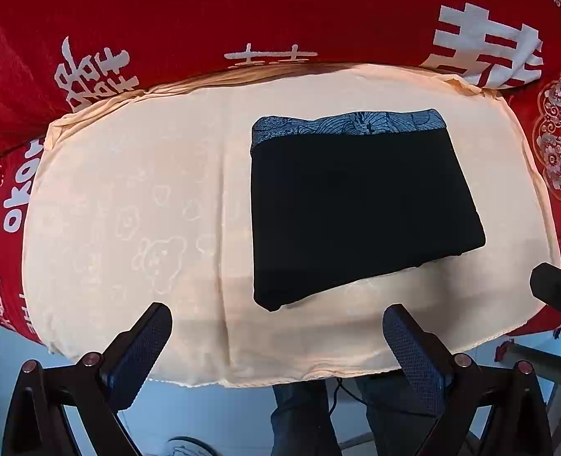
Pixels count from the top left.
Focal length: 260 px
<question>Distance of the surface at [441, 132] from the lens? Reply in plain English.</question>
<answer>Relative to the camera, the surface at [441, 132] sits at a depth of 25.8 centimetres.</answer>
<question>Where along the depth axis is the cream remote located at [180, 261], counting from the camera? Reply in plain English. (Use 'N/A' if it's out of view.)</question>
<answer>N/A</answer>
<question>Which one is deeper in the image, the surface at [189, 411] or the black pants located at [361, 206]? Reply in plain English. (Use 'N/A' if it's out of view.)</question>
<answer>Of the black pants located at [361, 206] and the surface at [189, 411], the one with the larger depth is the surface at [189, 411].</answer>
<question>Does this frame include the cream cloth? (yes/no)</question>
<answer>yes</answer>
